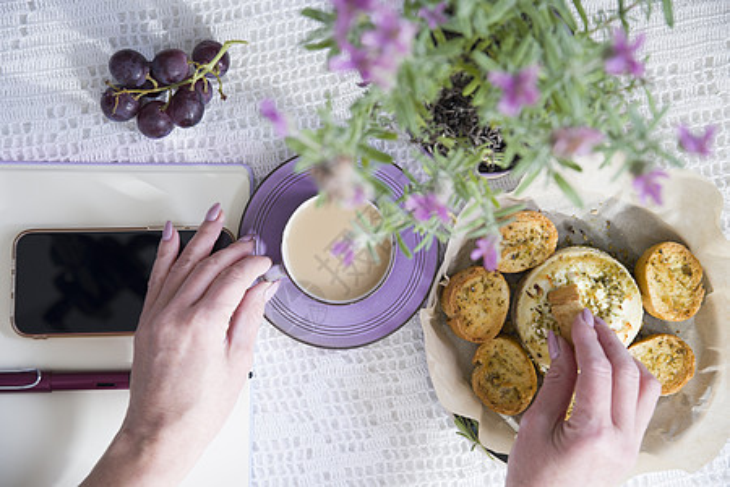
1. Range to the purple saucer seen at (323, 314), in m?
0.663
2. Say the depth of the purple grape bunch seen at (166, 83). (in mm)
657
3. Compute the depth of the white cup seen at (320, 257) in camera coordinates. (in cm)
65.9
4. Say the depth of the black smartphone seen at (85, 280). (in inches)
25.8
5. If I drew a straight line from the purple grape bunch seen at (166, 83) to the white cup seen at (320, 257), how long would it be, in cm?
15.4
